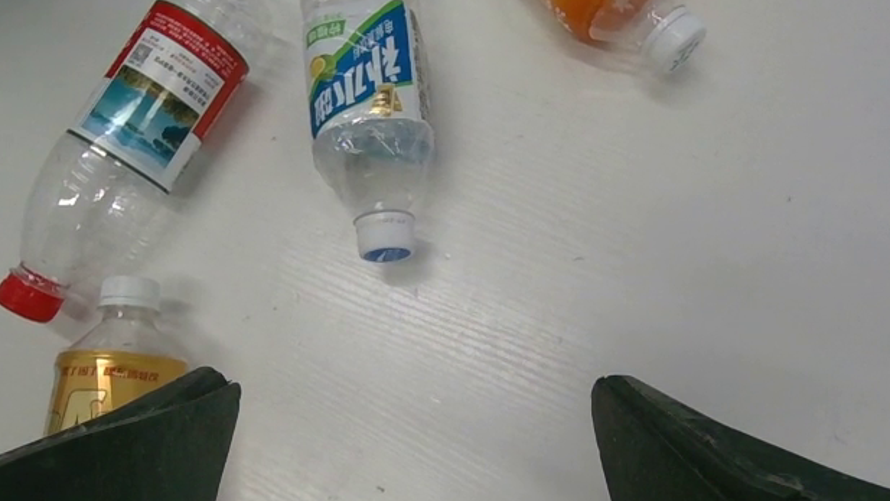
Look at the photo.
the orange-labelled bottle at 607,0 distance (gripper tips) ... 27 cm.
